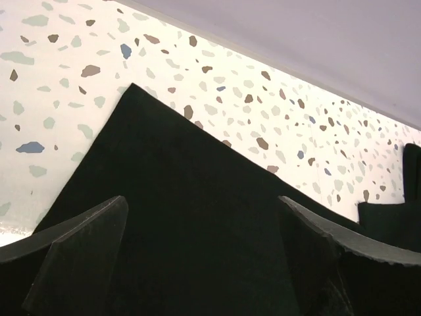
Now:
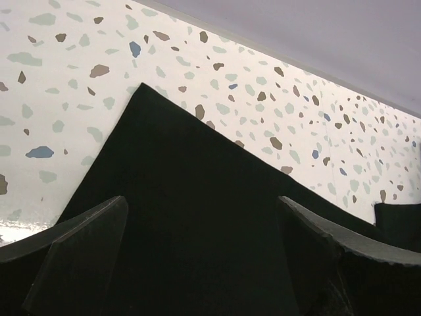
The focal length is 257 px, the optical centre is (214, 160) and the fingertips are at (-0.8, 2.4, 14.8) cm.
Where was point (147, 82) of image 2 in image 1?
[137, 83]
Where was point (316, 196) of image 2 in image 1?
[302, 195]
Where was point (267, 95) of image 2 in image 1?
[254, 97]
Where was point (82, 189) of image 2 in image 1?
[72, 184]
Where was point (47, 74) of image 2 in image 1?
[38, 73]
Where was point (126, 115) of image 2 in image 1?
[116, 114]
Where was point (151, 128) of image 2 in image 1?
[141, 126]
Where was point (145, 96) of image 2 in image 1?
[135, 96]
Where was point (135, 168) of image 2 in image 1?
[125, 165]
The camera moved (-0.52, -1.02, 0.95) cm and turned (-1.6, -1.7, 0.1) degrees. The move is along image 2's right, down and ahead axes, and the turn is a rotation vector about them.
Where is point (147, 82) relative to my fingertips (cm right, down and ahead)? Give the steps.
In image 1: (137, 83)
Lens distortion: small
Corrected for the turn = (137, 83) rotated by (1.6, 1.7, -0.1) degrees = (144, 76)
Disparity in y = 76 - 82 = -6 px, too small to triangulate
Depth by eye ≈ 28.6 cm
Right of the camera = (x - centre x) × depth / focal length = (147 - 214) × 28.6 / 257 = -7.5 cm
Down from the camera = (y - centre y) × depth / focal length = (82 - 160) × 28.6 / 257 = -8.7 cm
Offset = (right, down, depth) - fingertips = (-7.5, -8.7, 28.6) - (-0.8, 2.4, 14.8) = (-6.7, -11.1, 13.8) cm
Is that point where the fingertips would close? no
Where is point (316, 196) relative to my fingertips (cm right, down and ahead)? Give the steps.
In image 1: (302, 195)
Lens distortion: small
Corrected for the turn = (302, 195) rotated by (1.6, 1.7, -0.1) degrees = (310, 188)
Disparity in y = 188 - 196 = -8 px, too small to triangulate
Depth by eye ≈ 34.3 cm
Right of the camera = (x - centre x) × depth / focal length = (316 - 214) × 34.3 / 257 = 13.6 cm
Down from the camera = (y - centre y) × depth / focal length = (196 - 160) × 34.3 / 257 = 4.8 cm
Offset = (right, down, depth) - fingertips = (13.6, 4.8, 34.3) - (-0.8, 2.4, 14.8) = (14.4, 2.4, 19.5) cm
Is that point where the fingertips would close? no
